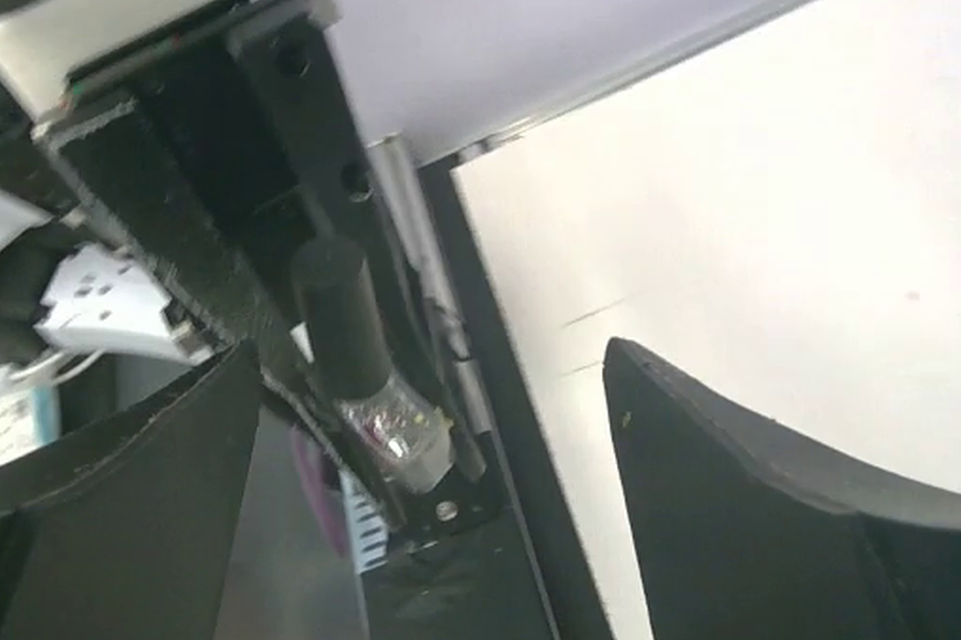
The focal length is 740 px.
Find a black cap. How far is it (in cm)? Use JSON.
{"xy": [333, 284], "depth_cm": 14.2}
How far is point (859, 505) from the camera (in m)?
0.068
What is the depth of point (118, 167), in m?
0.165
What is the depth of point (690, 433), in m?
0.099
